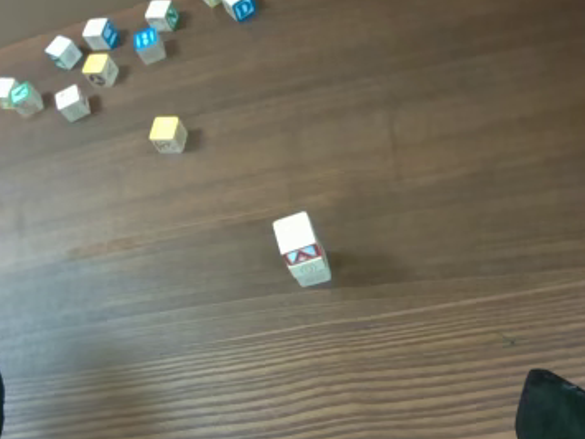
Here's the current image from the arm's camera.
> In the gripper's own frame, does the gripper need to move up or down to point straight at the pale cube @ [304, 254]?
down
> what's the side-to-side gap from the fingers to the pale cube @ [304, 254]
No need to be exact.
right 3 centimeters
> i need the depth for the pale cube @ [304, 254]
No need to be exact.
~44 centimeters
